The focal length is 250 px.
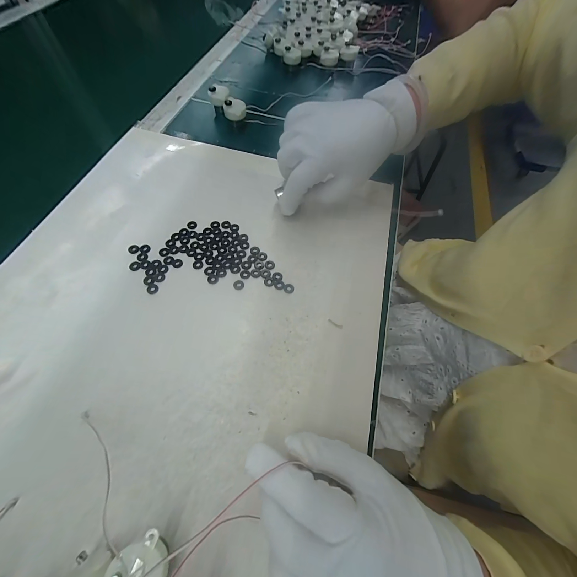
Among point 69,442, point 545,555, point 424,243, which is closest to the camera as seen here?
point 69,442

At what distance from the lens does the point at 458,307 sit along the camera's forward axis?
0.24 m

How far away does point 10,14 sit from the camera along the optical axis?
52.7 centimetres

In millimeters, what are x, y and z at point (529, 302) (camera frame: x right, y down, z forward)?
(176, 10, 184)

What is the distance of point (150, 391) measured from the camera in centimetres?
21.1

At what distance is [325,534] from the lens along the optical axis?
13.8 cm

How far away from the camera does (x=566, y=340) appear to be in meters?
0.16

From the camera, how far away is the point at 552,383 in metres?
0.16

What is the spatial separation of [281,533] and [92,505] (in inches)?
5.44

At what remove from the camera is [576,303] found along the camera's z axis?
0.530 feet

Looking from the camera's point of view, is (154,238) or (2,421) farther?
(154,238)

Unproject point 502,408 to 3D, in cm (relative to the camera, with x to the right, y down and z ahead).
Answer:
(16.2, 9.1, 19.1)

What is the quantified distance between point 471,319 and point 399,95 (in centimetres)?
21.8

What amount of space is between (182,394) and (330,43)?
24.10 inches

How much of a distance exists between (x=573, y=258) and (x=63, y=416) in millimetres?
385

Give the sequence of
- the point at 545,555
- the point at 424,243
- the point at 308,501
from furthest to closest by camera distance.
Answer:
1. the point at 424,243
2. the point at 545,555
3. the point at 308,501

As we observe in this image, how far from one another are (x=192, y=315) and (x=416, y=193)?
1.24m

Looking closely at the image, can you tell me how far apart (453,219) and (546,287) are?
1.27 meters

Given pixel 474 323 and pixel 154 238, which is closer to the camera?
pixel 474 323

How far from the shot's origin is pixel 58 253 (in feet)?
0.87

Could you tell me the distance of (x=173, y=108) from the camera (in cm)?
39.1

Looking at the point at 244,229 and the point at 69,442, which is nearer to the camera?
the point at 69,442

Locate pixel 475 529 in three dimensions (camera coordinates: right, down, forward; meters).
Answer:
(0.144, 0.186, 0.194)
